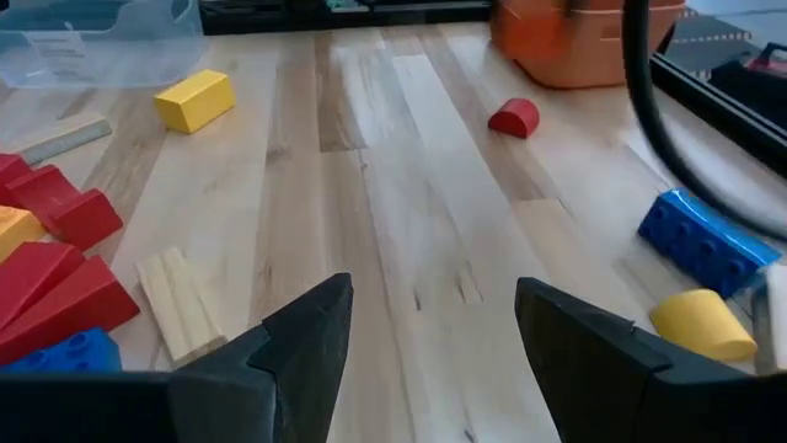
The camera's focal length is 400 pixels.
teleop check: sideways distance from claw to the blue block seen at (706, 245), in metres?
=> 0.165 right
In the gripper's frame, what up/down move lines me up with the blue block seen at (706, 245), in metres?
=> 0.035 down
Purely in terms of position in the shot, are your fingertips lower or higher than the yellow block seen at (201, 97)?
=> lower
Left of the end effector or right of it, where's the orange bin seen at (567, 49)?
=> right
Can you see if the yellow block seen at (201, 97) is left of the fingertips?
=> yes
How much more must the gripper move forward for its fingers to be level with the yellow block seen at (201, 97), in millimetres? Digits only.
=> 266
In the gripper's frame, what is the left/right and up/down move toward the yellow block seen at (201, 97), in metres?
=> 0.183 left; 0.037 up
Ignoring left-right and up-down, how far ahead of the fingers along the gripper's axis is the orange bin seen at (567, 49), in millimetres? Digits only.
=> 316
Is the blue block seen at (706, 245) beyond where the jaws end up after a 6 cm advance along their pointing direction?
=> yes
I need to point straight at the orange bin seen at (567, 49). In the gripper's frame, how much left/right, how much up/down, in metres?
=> 0.148 right; 0.078 up
